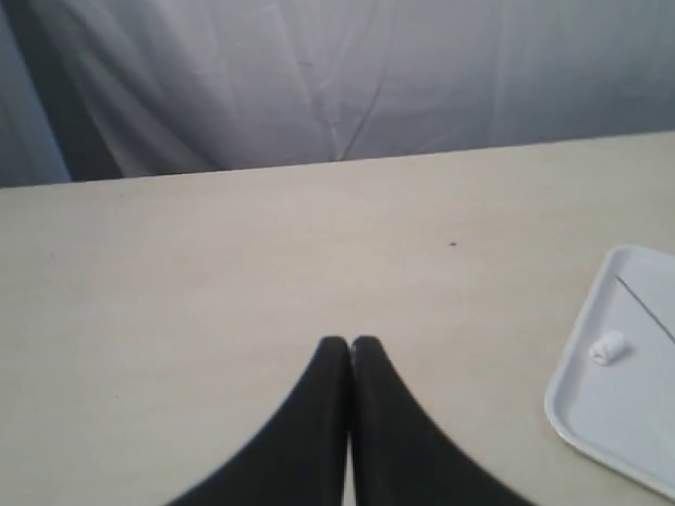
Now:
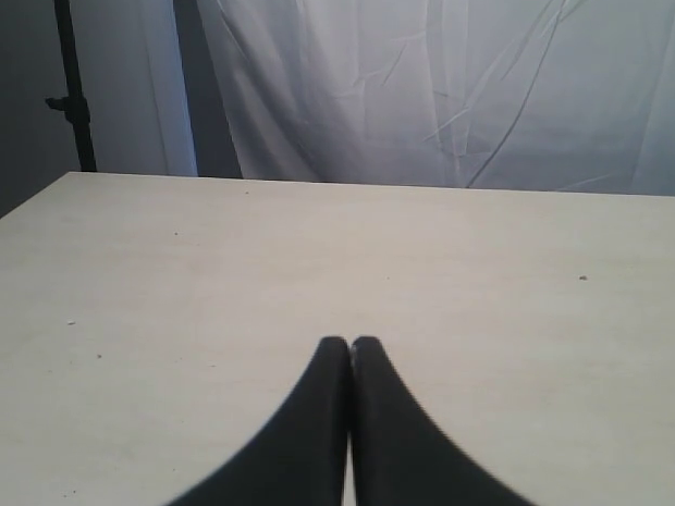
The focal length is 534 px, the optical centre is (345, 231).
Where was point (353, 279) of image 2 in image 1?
[244, 277]
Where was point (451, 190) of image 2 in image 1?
[329, 164]
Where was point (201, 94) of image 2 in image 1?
[51, 83]
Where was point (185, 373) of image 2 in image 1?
[89, 412]
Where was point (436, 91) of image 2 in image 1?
[300, 62]
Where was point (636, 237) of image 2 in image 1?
[493, 190]
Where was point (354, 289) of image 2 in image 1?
[246, 288]
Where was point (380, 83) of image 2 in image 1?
[243, 58]
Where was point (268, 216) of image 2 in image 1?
[149, 220]
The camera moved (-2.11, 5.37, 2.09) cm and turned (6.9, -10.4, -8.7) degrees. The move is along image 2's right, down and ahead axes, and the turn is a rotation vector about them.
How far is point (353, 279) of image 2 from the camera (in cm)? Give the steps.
In image 1: (244, 277)
Lens distortion: small
Corrected for the turn = (244, 277) rotated by (-6.9, 10.4, 8.7) degrees = (330, 333)
Parallax in y = 333 - 279 = 54 px
Pixels from centre = 333 - 231 = 102 px
Depth = (focal length × move down - pixels from centre × move ahead) / parallax = (534 × 5.37 - 102 × 2.09) / 54 = (2867.58 - 213.18) / 54 = 2654.4 / 54 = 49.2 cm
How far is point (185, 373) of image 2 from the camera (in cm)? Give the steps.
In image 1: (89, 412)
Lens distortion: small
Corrected for the turn = (89, 412) rotated by (-6.9, 10.4, 8.7) degrees = (164, 437)
Parallax in y = 437 - 373 = 64 px
Pixels from centre = 437 - 231 = 206 px
Depth = (focal length × move down - pixels from centre × move ahead) / parallax = (534 × 5.37 - 206 × 2.09) / 64 = (2867.58 - 430.54) / 64 = 2437.04 / 64 = 38.1 cm
